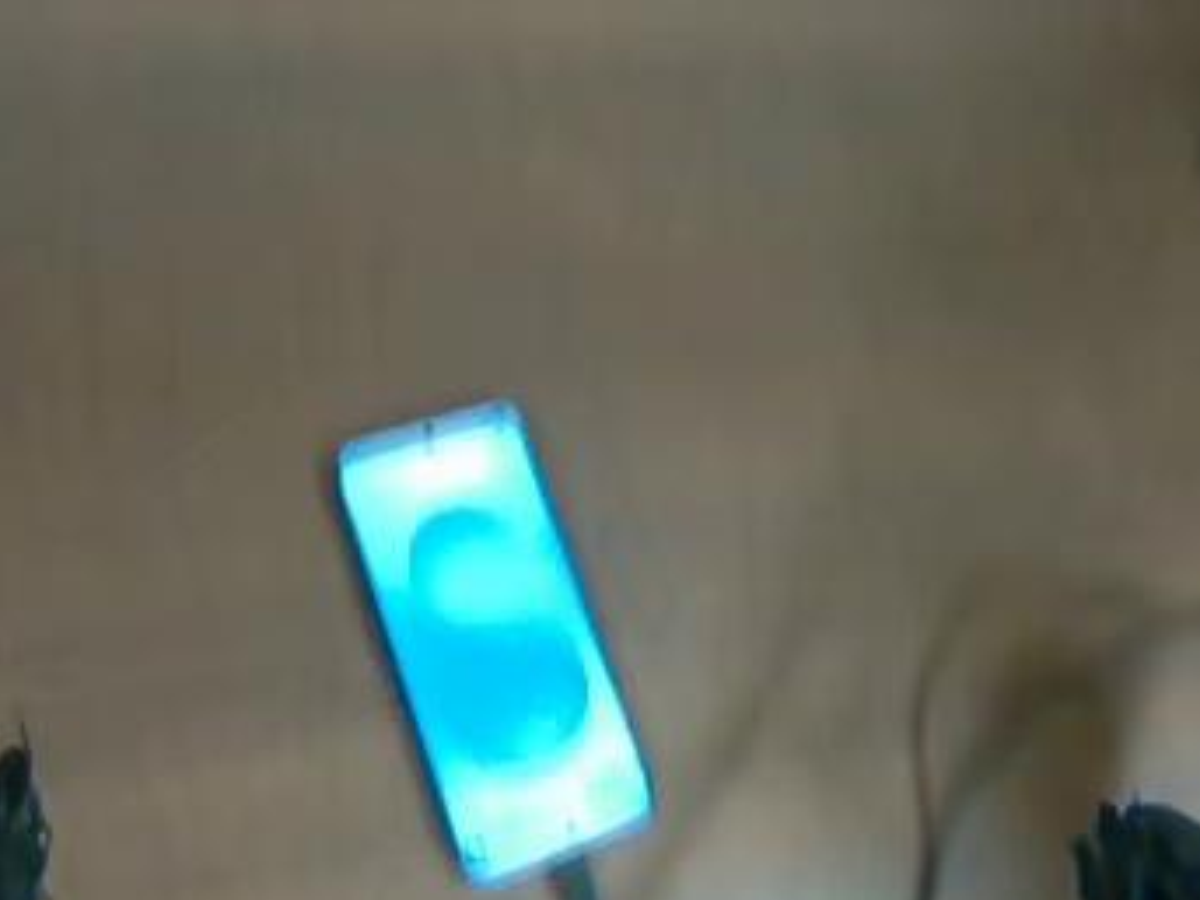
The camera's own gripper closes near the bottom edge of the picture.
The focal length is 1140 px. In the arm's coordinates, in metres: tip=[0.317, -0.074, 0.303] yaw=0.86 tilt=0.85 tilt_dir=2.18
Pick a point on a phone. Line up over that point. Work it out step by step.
Phone: at (509, 688)
Going straight down, the gripper lands at: (322, 876)
Offset right in the picture ≈ 0.060 m
Offset up in the picture ≈ 0.065 m
Picture right, in the arm's axes = (cos(yaw), sin(yaw)) = (cos(0.86), sin(0.86)) = (0.652, 0.758)
Picture up, in the arm's axes = (-sin(yaw), cos(yaw)) = (-0.758, 0.652)
Move = offset right × picture right + offset up × picture up = 0.060 × (0.652, 0.758) + 0.065 × (-0.758, 0.652) = (-0.010, 0.088) m
Goal = tip + move = (0.317, -0.074) + (-0.010, 0.088) = (0.307, 0.014) m
Distance to move = √((-0.010)² + 0.088²) = 0.089 m
Lined up before moving (within 0.02 m)? 0.089 ≥ 0.02, so no
